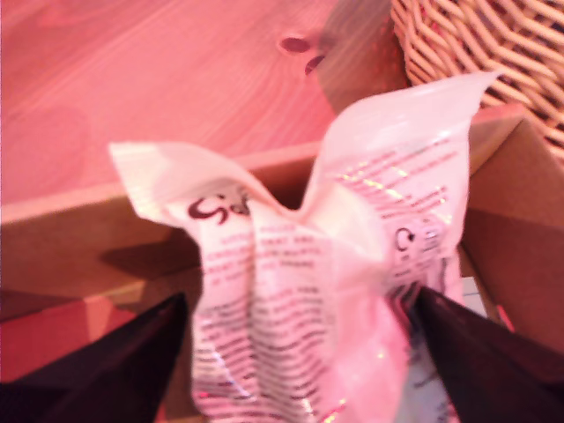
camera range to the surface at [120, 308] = 15.0 cm
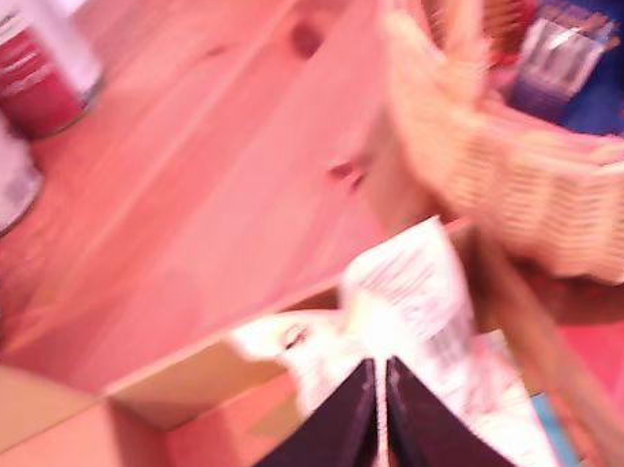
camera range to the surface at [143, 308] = 39.0 cm
